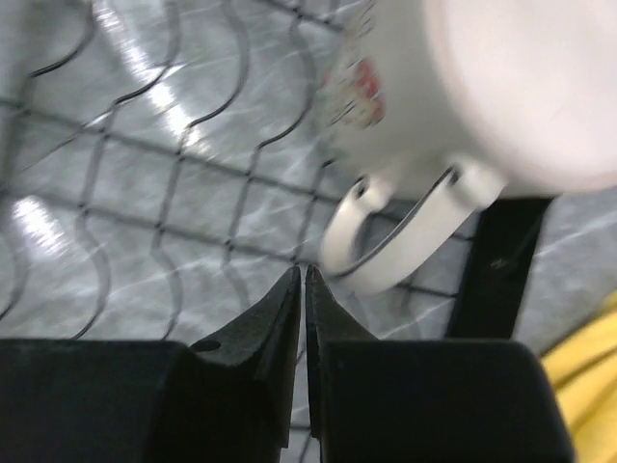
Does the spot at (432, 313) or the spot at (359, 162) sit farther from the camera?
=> The spot at (432, 313)
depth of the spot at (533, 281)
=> 272 millimetres
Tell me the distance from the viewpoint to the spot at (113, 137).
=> 198 millimetres
